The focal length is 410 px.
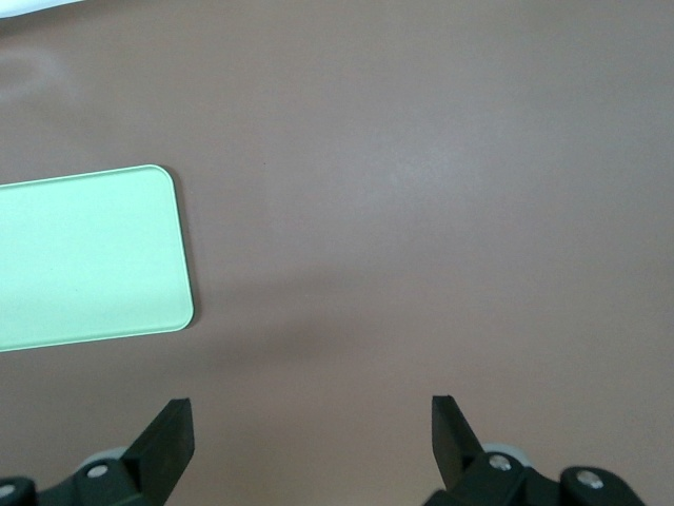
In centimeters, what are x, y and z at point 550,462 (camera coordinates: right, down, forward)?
(34.4, 33.9, 65.9)

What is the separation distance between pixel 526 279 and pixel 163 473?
616mm

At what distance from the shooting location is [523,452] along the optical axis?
2.162 feet

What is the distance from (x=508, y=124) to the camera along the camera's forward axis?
0.614 m

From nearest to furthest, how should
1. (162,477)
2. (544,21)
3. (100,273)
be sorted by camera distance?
(162,477)
(544,21)
(100,273)

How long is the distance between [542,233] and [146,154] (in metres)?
0.629

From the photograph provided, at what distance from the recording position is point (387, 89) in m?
0.615

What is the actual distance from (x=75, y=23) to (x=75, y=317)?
0.461 meters

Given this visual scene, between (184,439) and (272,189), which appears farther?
(272,189)

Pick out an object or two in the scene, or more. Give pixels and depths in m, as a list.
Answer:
- rectangular light-green tray [84, 257]: 0.650 m

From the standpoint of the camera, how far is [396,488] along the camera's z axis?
672 mm

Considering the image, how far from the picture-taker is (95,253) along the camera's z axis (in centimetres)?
64.9

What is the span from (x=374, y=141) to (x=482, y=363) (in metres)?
0.388

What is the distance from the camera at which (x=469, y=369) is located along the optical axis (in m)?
0.650

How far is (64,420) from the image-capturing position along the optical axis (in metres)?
0.681

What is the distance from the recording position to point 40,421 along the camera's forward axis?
0.683 metres

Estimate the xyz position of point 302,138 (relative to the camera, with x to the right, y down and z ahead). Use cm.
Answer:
(-5.7, -17.8, 62.6)
